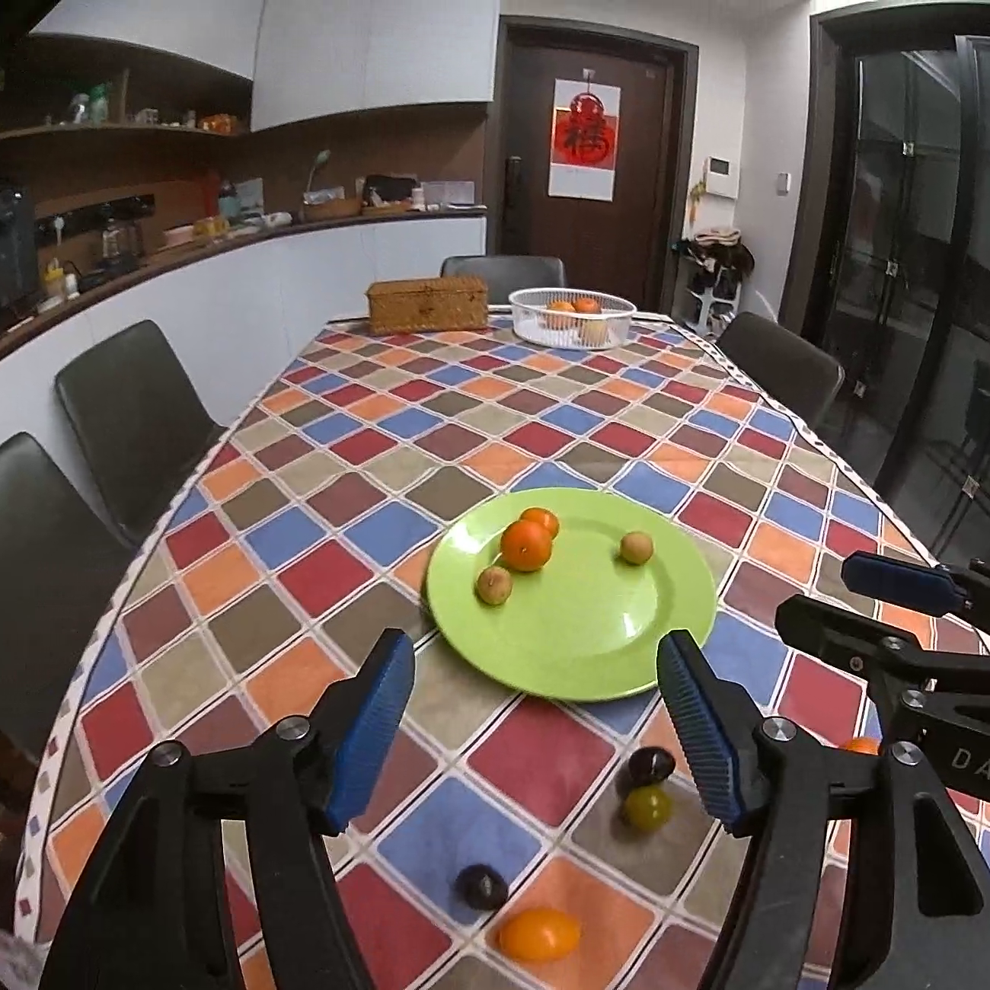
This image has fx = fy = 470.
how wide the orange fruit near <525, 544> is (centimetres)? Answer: 4.0 centimetres
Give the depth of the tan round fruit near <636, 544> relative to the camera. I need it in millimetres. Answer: 382 millimetres
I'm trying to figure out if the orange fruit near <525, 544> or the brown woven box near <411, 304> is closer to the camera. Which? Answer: the orange fruit
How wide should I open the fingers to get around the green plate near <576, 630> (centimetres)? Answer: 21.8 centimetres
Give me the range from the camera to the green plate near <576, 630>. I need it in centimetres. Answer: 33.2 centimetres
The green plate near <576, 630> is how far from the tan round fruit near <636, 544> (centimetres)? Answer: 9.4 centimetres
